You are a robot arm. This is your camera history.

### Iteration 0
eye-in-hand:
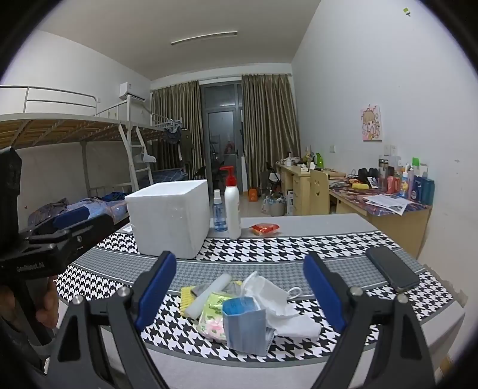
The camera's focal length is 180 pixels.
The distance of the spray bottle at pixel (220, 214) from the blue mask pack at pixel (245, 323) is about forty-one centimetres.
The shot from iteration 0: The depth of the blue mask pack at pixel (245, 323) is sixteen centimetres.

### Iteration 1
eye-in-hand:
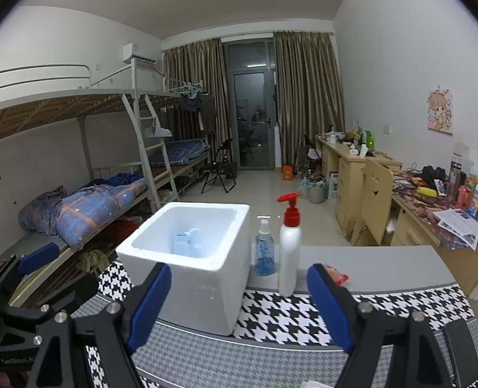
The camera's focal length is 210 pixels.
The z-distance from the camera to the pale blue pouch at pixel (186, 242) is thirty-nine centimetres.
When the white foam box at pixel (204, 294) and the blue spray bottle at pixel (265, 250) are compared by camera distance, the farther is the blue spray bottle.
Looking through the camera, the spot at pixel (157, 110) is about three hundred fifty centimetres away.
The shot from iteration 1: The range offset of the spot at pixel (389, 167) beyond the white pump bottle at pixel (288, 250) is one hundred fifteen centimetres.

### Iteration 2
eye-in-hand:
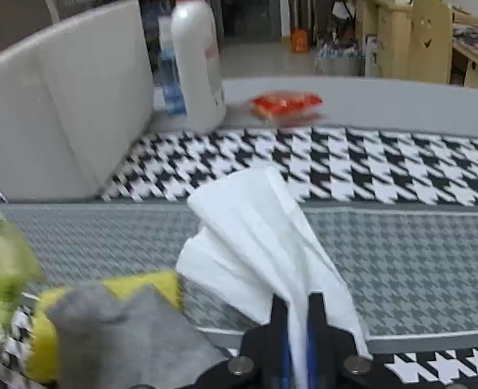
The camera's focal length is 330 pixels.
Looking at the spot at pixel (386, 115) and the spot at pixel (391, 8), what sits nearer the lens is the spot at pixel (386, 115).
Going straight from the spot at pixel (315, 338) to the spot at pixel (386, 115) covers thirty-three centimetres.
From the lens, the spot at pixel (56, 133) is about twenty-five centimetres away.

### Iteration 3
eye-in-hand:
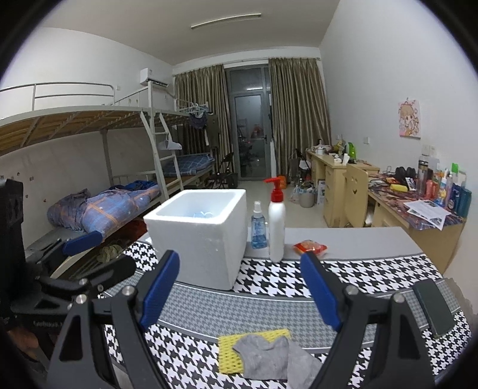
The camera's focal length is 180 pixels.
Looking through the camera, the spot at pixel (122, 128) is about two hundred twenty-nine centimetres away.
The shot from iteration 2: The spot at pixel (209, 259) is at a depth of fourteen centimetres.
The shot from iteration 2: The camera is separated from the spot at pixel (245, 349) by nine centimetres.
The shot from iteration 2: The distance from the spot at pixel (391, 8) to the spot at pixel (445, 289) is one hundred sixty-nine centimetres.
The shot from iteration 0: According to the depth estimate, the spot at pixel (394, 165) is ninety centimetres from the camera.
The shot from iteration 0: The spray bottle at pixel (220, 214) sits fifty-five centimetres from the camera.
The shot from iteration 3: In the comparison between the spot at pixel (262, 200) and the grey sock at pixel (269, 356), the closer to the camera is the grey sock at pixel (269, 356).
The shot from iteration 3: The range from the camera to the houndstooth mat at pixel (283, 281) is thirty-six centimetres.
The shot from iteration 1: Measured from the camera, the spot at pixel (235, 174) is three hundred sixty centimetres away.
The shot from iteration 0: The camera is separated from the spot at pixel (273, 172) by three hundred thirty-three centimetres.
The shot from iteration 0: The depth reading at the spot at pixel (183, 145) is three hundred forty-seven centimetres.
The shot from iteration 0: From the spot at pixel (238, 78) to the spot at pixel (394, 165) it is three hundred seventy-five centimetres.
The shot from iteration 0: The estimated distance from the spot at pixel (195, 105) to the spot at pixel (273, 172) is two hundred twenty-nine centimetres.
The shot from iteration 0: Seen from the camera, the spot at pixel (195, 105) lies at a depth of three hundred fifty-nine centimetres.
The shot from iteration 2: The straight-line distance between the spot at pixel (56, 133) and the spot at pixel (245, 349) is twenty-five centimetres.
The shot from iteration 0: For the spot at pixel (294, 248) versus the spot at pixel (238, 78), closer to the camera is the spot at pixel (294, 248).
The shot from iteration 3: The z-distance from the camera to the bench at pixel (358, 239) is forty-five centimetres.
